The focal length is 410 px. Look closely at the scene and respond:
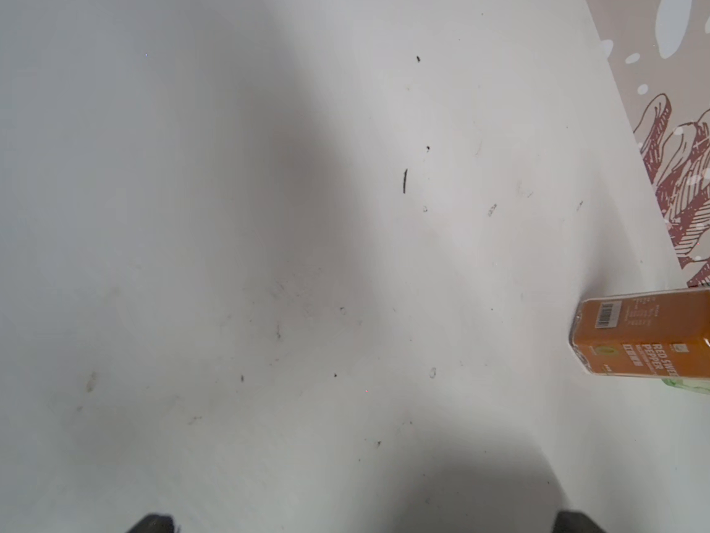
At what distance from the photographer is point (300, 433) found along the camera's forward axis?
17.2 centimetres

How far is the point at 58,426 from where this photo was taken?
128 millimetres

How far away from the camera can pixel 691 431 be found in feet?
1.378

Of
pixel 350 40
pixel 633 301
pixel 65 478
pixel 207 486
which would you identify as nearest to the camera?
pixel 65 478

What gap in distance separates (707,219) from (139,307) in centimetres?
57.2

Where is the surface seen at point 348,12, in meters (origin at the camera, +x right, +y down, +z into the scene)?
(-0.003, -0.121, 0.222)

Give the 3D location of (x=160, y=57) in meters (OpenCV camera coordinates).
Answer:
(-0.073, -0.073, 0.164)

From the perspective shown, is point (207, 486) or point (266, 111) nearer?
point (207, 486)

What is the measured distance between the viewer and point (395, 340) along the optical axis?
8.20 inches

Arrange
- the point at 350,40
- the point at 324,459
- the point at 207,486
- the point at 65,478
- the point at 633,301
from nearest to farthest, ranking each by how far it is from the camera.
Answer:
the point at 65,478, the point at 207,486, the point at 324,459, the point at 350,40, the point at 633,301

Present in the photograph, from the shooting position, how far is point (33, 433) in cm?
12.4

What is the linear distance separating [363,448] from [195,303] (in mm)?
97

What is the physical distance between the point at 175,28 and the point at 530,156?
240mm

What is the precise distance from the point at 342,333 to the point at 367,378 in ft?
0.080

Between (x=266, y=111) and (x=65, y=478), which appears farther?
(x=266, y=111)

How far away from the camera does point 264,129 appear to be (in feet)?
0.605

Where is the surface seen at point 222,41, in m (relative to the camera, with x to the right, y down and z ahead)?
(-0.054, -0.086, 0.179)

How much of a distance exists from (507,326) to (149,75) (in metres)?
0.225

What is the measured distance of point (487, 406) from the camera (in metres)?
0.241

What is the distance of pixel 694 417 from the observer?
0.428 metres

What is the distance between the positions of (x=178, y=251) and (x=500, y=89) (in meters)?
0.243

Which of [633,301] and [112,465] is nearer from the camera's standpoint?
[112,465]

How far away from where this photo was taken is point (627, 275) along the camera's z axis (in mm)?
375
